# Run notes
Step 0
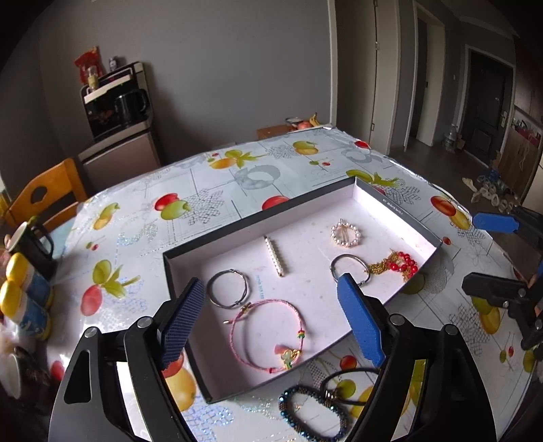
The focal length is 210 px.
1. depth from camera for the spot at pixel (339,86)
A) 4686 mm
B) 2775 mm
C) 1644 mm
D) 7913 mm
C) 1644 mm
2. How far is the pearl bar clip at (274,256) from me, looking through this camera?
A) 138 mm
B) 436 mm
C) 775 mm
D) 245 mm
D) 245 mm
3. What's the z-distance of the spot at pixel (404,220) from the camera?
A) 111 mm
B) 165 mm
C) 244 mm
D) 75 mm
C) 244 mm
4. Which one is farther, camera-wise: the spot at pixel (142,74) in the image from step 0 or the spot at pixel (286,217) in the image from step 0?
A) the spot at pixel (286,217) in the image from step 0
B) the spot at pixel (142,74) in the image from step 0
B) the spot at pixel (142,74) in the image from step 0
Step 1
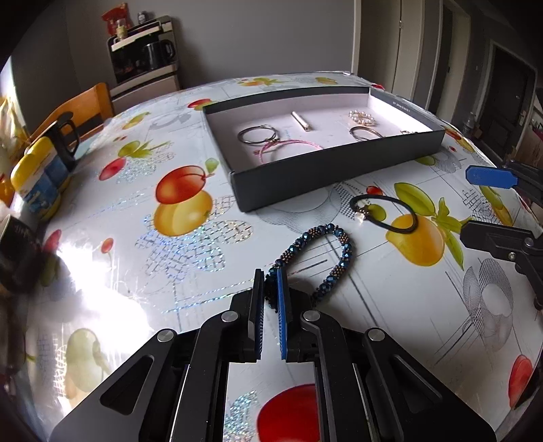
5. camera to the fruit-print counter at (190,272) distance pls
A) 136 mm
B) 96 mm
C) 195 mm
A) 136 mm
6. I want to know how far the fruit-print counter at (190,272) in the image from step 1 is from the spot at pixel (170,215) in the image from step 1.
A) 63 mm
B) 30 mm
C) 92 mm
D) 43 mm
A) 63 mm
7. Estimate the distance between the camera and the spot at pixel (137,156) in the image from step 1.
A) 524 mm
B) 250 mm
B) 250 mm
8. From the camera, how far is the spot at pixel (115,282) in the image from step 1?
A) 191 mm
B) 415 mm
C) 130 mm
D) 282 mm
C) 130 mm
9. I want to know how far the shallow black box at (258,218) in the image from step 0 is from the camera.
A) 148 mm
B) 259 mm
B) 259 mm
